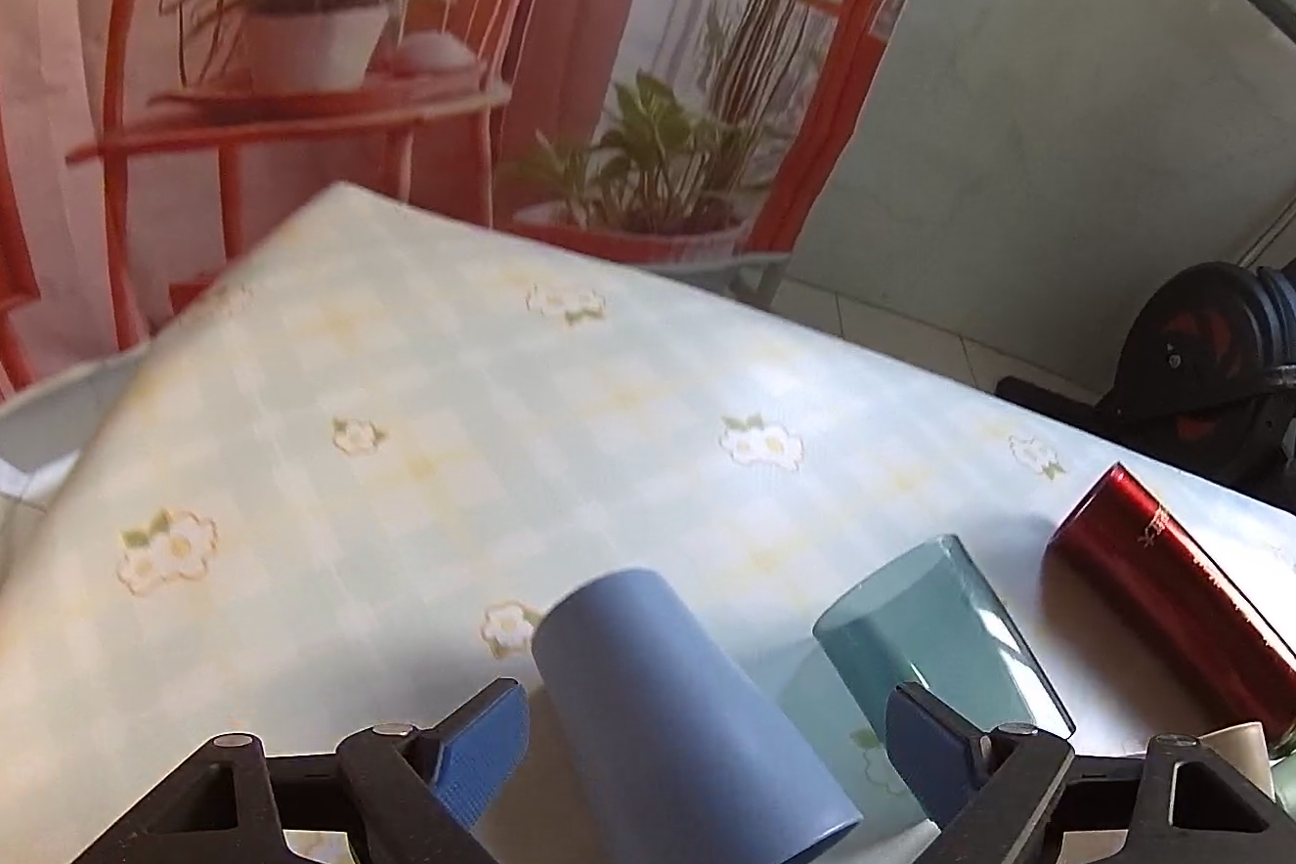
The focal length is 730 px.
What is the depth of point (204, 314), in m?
0.299
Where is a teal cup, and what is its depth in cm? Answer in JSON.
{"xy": [933, 641], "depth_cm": 24.1}
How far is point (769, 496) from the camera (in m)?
0.334
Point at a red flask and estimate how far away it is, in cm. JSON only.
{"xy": [1188, 608], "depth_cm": 32.1}
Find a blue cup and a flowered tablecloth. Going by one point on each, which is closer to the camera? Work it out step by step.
Blue cup: at (691, 740), depth ~ 18.3 cm
Flowered tablecloth: at (407, 446), depth ~ 28.8 cm
Compare the depths: 18.3 < 28.8
Closer to the camera: blue cup
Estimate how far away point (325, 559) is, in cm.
24.6
